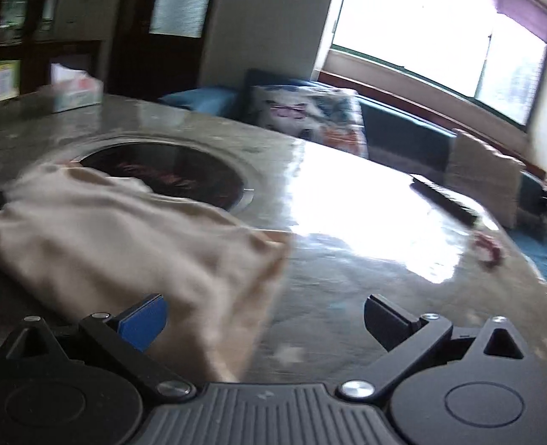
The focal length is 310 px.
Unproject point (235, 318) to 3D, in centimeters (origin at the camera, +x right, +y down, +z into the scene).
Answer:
(-2.3, 5.8, 18.3)

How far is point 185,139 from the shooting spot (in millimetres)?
485

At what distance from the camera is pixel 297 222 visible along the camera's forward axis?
33.5 centimetres

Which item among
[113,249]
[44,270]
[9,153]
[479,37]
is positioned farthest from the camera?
[479,37]

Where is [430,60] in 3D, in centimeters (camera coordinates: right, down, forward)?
(137.1, -139.9, 221.3)

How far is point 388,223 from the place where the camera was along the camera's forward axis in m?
0.390

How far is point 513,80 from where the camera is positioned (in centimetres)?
205.5

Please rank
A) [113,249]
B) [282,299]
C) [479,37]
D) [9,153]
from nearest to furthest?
[113,249] < [282,299] < [9,153] < [479,37]

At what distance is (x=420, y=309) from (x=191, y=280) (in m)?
0.199

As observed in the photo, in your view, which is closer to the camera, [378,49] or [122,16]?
[122,16]

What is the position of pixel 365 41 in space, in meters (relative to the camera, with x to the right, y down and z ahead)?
(0.789, -1.537, 2.275)

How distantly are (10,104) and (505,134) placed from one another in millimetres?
3251

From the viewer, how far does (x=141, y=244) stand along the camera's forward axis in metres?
0.203

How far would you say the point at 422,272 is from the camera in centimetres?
30.7

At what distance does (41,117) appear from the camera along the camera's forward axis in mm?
449

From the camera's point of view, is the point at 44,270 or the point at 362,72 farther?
the point at 362,72

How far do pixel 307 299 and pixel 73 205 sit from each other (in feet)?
0.682

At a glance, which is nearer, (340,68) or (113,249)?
(113,249)

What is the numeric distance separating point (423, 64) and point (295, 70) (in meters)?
1.282

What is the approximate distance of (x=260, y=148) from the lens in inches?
20.64

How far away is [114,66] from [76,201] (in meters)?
2.515

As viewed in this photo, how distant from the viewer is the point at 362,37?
89.15 inches

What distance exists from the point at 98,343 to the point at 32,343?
25 mm
